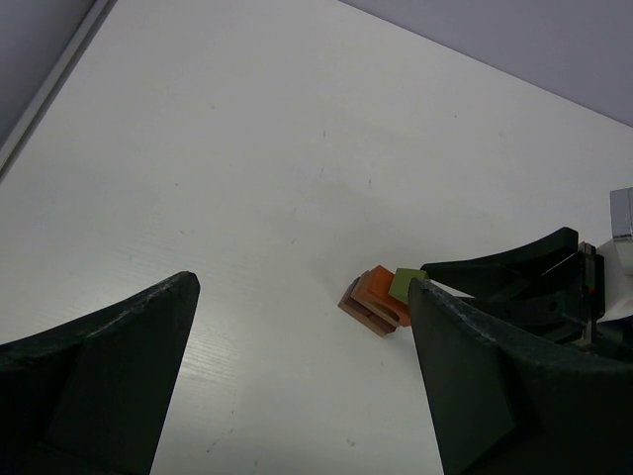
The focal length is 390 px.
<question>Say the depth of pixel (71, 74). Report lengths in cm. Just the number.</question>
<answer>43.1</answer>
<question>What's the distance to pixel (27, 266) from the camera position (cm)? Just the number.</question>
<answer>35.1</answer>
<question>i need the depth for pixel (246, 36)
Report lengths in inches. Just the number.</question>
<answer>20.6</answer>
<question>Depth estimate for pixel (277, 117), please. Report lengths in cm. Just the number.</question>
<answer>49.0</answer>
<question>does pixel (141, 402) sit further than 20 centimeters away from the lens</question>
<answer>no</answer>
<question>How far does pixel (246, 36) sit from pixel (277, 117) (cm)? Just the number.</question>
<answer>13.4</answer>
